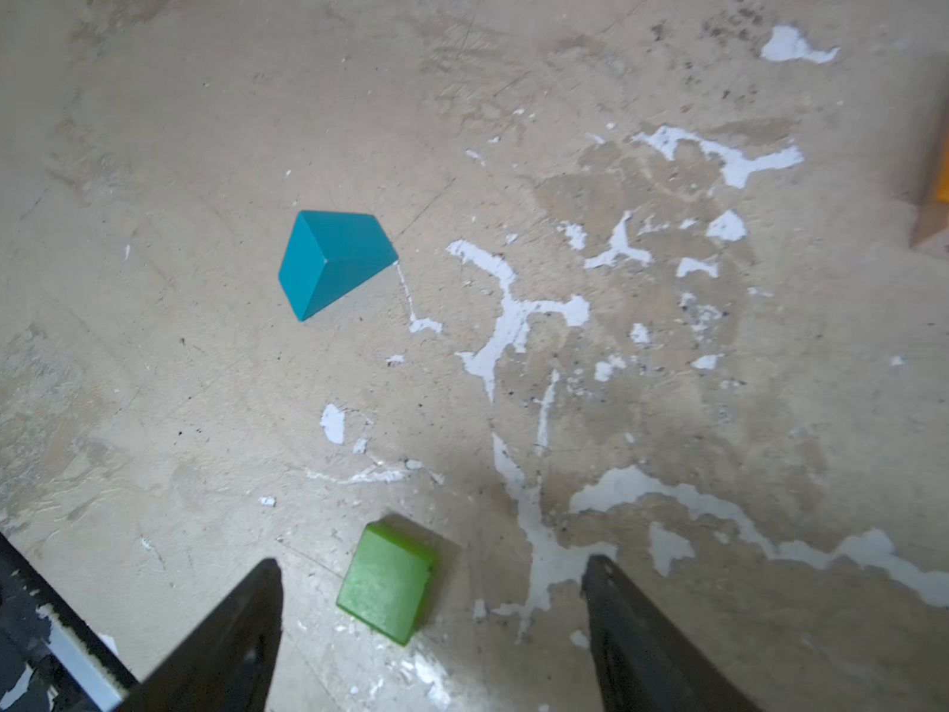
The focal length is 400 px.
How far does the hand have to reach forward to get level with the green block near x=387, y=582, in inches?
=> 1.4
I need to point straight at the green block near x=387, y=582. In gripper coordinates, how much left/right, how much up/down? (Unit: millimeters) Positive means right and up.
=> [-15, -49]
